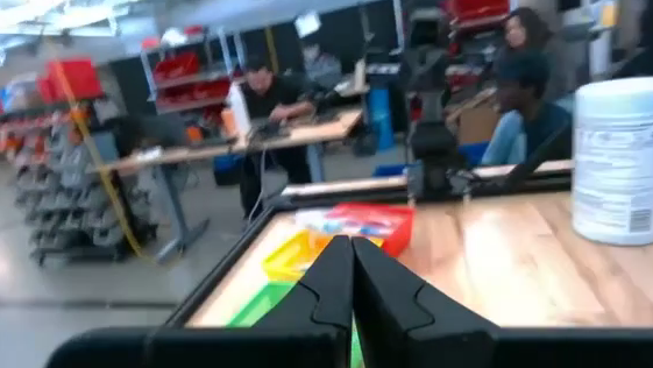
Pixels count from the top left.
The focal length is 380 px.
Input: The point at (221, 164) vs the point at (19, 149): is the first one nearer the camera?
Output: No
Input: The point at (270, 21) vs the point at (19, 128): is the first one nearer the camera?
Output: No
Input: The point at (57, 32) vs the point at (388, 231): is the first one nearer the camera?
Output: No
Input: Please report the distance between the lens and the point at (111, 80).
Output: Roughly 5.07 metres
